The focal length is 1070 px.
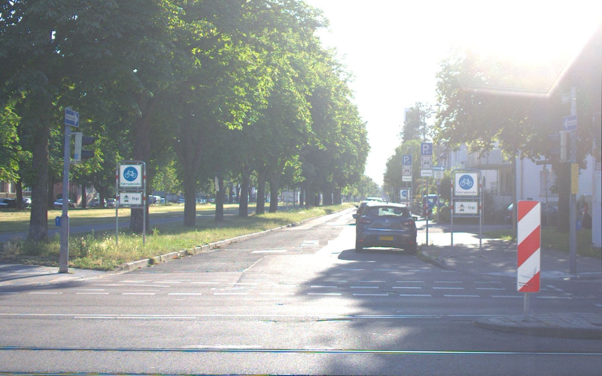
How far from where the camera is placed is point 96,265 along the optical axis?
74.9 feet

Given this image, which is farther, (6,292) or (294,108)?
(294,108)

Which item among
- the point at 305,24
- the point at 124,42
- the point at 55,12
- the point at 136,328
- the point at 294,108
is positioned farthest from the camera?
the point at 294,108

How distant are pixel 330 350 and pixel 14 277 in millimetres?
11136

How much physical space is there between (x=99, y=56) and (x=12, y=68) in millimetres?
2070

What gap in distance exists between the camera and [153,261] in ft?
82.3

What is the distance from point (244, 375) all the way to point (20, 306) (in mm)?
6616

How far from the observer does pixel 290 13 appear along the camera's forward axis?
3720cm

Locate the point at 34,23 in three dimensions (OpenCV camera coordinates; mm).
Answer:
(-6246, -3788, 25410)

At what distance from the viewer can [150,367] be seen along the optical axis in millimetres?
9115

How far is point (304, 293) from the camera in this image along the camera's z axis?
1694 centimetres

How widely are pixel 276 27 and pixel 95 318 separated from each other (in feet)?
78.0

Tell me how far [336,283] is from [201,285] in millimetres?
2543

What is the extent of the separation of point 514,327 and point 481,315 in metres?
2.24

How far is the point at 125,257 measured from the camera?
24226mm

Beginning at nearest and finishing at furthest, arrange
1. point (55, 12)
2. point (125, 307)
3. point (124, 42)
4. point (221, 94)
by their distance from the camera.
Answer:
point (125, 307)
point (55, 12)
point (124, 42)
point (221, 94)

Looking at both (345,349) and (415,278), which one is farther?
(415,278)

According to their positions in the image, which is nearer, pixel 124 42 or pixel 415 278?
pixel 415 278

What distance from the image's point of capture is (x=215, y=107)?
4026 cm

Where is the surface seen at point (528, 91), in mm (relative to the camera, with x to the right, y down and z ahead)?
(6942, -2774, 32470)

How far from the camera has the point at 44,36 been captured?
2427cm

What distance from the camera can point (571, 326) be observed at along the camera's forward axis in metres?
11.8

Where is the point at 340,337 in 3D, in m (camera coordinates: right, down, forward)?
(0.44, 1.61, 11.36)
